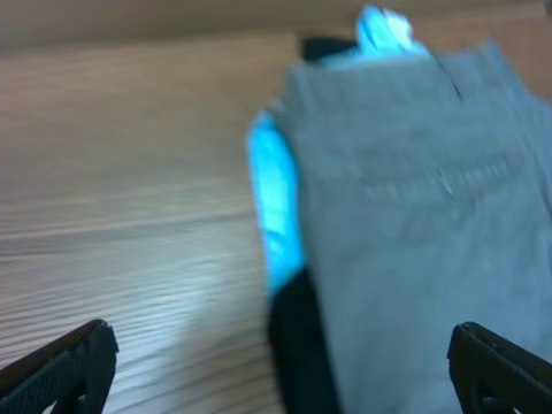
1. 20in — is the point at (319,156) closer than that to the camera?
yes
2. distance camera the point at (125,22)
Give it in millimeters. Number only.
321
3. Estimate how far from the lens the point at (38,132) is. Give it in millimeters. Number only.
291
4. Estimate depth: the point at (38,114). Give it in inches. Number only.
11.6
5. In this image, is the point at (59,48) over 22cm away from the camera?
yes
